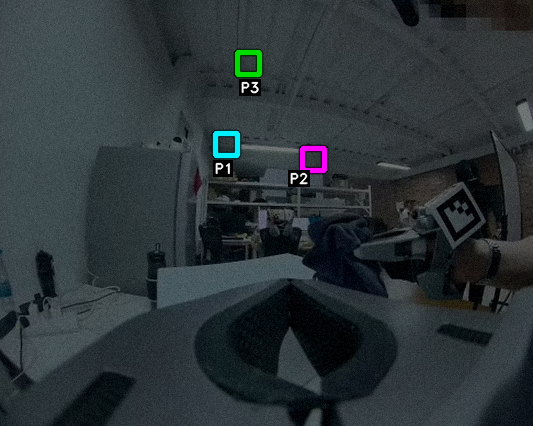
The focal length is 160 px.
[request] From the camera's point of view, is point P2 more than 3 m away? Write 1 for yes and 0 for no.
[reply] 1
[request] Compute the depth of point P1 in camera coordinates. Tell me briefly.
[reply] The z-distance from the camera to point P1 is 3.50 m.
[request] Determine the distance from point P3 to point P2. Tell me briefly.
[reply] The straight-line distance between point P3 and point P2 is 2.89 m.
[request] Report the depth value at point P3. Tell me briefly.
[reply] Point P3 appears at a camera distance of 1.51 m.
